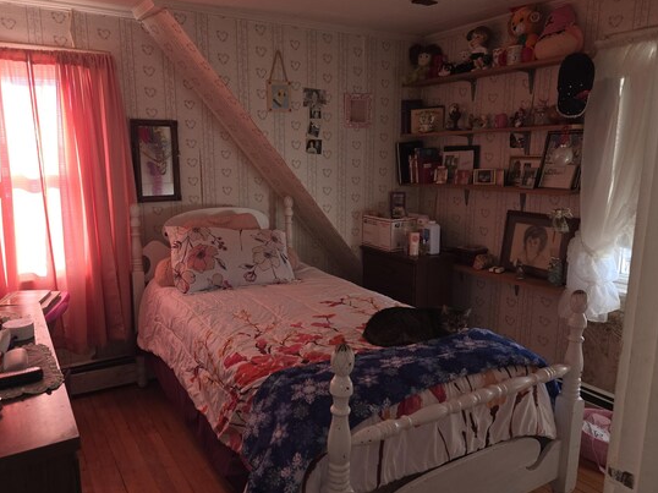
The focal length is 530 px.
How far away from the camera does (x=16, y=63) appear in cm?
279

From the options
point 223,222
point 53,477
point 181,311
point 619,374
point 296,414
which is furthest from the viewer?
point 223,222

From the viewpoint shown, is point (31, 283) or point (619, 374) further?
point (31, 283)

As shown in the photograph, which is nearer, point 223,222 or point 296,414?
point 296,414

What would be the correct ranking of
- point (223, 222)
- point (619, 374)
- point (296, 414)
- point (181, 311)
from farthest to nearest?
point (223, 222), point (181, 311), point (296, 414), point (619, 374)

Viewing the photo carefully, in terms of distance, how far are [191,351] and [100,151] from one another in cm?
137

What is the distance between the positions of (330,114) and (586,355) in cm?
223

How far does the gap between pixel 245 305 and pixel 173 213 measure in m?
1.01

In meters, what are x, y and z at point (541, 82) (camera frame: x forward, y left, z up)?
(3.23, -1.28, 0.99)

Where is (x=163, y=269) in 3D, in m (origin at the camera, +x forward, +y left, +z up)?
(3.16, 1.00, -0.14)

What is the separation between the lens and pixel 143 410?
9.97ft

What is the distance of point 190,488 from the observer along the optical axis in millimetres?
2323

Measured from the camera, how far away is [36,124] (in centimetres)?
286

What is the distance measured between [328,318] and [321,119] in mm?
1655

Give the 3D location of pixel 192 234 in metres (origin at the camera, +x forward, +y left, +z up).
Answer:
(3.09, 0.81, 0.07)

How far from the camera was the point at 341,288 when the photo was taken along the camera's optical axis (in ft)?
10.2

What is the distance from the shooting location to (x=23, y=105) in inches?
112

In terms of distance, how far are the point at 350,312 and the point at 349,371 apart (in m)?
1.23

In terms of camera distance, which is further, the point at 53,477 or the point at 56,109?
the point at 56,109

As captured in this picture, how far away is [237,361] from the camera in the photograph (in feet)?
6.88

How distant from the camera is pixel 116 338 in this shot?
321cm

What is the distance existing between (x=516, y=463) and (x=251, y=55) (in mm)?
2684

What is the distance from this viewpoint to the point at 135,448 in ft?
8.66
